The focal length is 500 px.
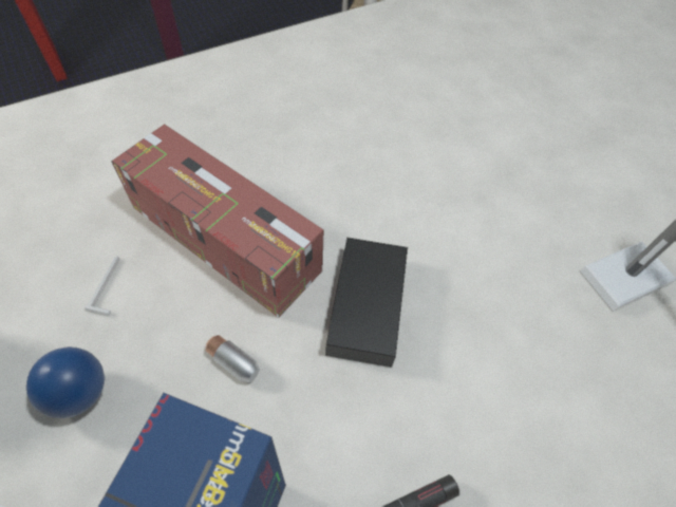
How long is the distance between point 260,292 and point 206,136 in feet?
0.798

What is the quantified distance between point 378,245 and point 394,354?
0.113m

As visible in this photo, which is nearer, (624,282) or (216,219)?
(216,219)

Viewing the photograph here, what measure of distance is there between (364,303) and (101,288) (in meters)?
0.254

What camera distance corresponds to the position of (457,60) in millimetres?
704

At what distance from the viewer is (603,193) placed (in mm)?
582

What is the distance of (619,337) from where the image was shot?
484 millimetres

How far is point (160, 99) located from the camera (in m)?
0.634

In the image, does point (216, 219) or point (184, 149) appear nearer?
point (216, 219)

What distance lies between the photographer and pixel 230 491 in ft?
0.792

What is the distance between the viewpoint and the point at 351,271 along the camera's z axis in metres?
0.478

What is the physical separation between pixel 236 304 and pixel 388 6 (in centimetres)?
54.2

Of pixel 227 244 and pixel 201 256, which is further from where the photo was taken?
pixel 201 256

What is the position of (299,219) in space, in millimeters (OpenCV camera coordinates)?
(-35, -31, 451)

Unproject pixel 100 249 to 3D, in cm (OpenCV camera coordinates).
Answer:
(-24.2, -0.4, 51.2)

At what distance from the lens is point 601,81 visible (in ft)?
2.272

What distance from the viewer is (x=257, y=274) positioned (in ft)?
1.418

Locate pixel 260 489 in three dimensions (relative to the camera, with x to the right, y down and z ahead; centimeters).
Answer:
(-4.3, 13.1, 27.7)

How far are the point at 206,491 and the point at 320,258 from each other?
0.268 m

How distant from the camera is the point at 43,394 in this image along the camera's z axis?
1.251 feet

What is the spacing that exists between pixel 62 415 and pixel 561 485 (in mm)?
404
